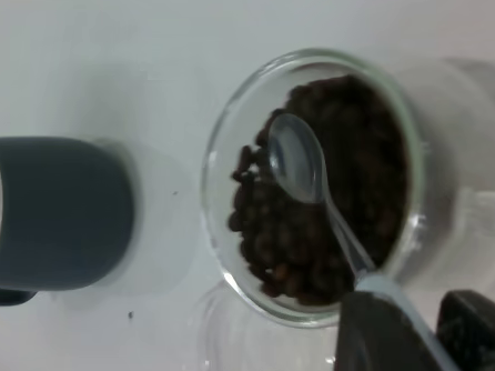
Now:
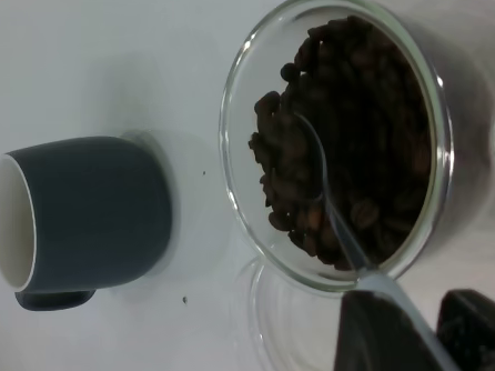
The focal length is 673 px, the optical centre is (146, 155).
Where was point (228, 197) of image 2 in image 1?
[200, 221]
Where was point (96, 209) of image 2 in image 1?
[63, 211]
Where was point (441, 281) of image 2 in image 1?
hidden
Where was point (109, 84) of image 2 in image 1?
[88, 89]
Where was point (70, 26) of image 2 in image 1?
[55, 23]
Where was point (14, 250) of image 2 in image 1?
out of view
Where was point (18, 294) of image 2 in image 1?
out of view
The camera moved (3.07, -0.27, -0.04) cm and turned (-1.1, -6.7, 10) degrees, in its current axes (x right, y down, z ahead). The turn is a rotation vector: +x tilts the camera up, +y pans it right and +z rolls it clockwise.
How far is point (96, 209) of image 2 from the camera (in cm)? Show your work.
Same point in image 1: (63, 211)
Lens distortion: small
Without the rotation = (63, 211) rotated by (1.1, 6.7, -10) degrees = (152, 204)
Disparity in x = 152 - 96 = 56 px
Pixels from centre = 152 - 146 = 6 px
Depth = (focal length * move right - pixels from centre * move ahead) / disparity = (673 * 3.07 - 6 * (-0.04)) / 56 = (2066.11 - (-0.24)) / 56 = 2066.35 / 56 = 36.9 cm
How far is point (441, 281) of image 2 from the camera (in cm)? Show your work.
Same point in image 1: hidden, so can't triangulate
Estimated depth ≈ 25.5 cm
